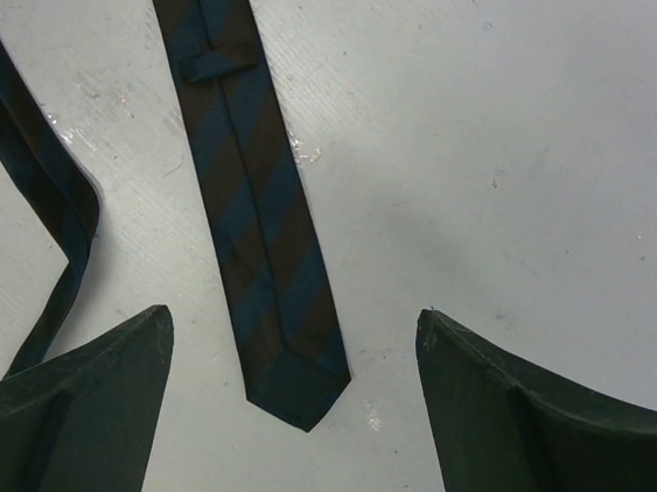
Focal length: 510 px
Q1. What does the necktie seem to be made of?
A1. Woven fabric

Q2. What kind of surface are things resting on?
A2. They are on a pale, flat surface with some small marks and specks.

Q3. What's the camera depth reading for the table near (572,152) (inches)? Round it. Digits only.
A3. 12

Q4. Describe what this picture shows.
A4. A striped blue and brown necktie lies on a pale surface between two dark gripper fingers, with part of it looping in at the left edge.

